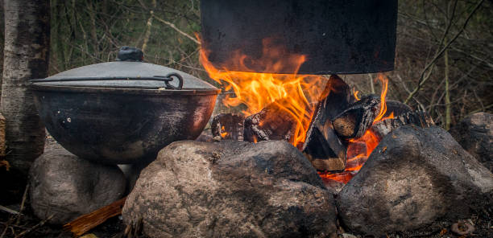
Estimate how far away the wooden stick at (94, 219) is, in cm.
192.1
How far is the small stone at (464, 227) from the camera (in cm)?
169.6
